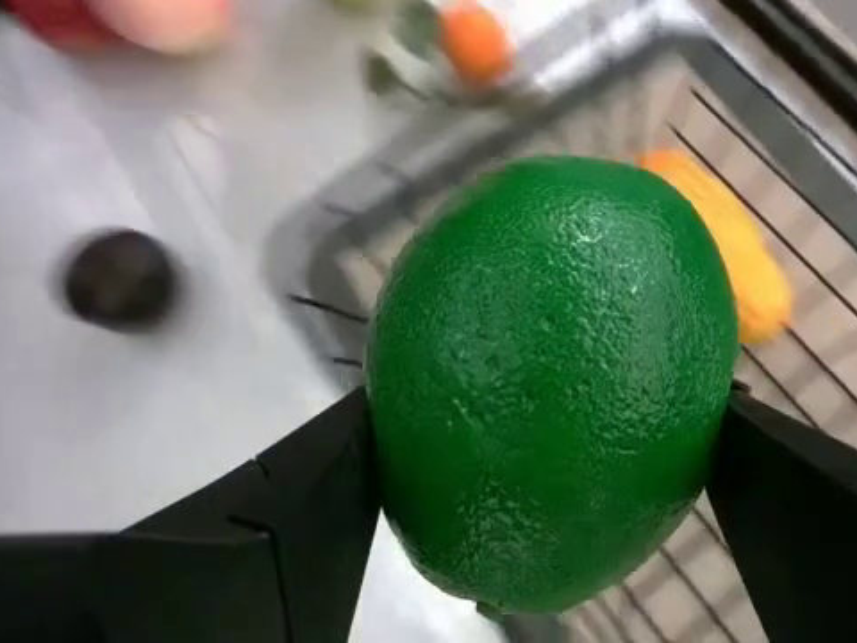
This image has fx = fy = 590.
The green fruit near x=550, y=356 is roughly 5.5 cm across.
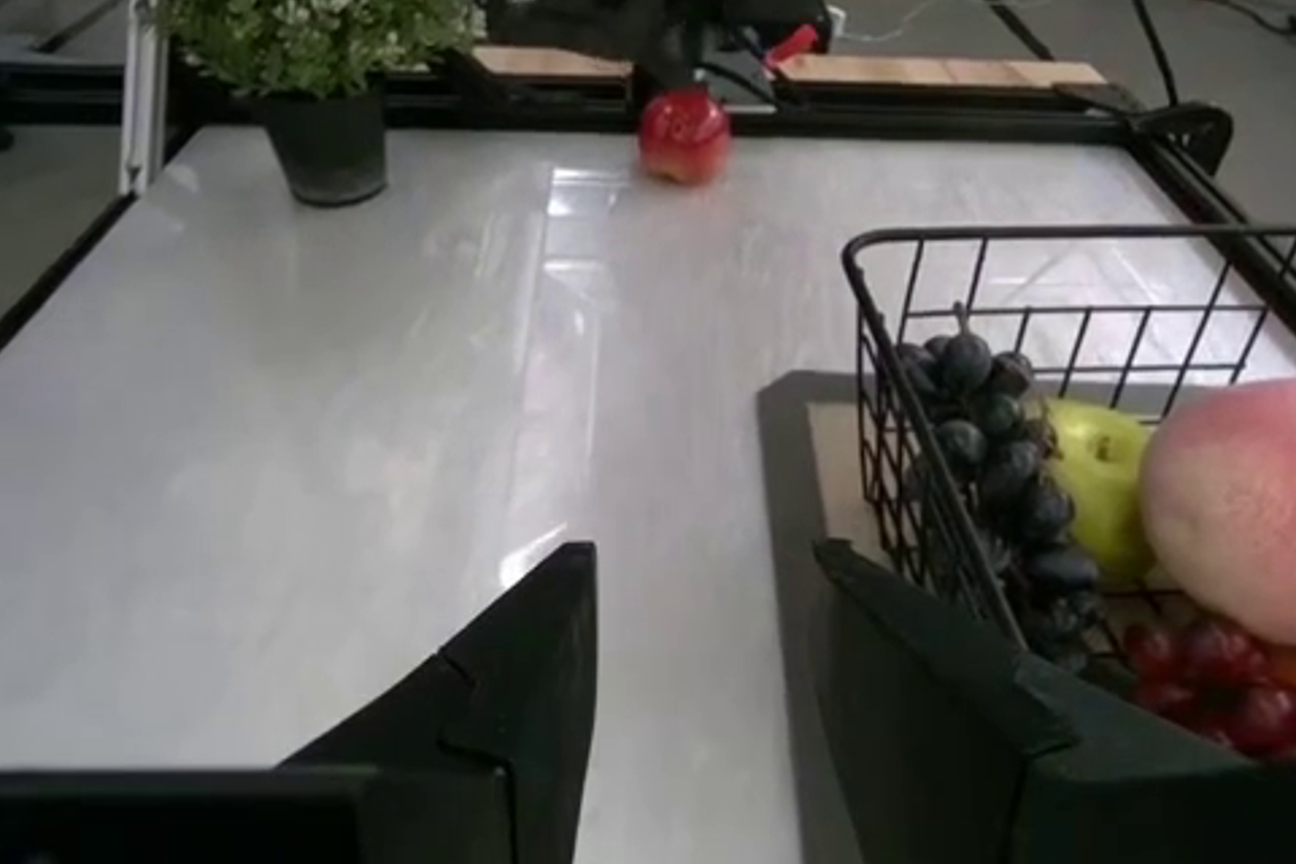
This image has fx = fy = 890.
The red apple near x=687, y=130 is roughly 6.0 cm across.
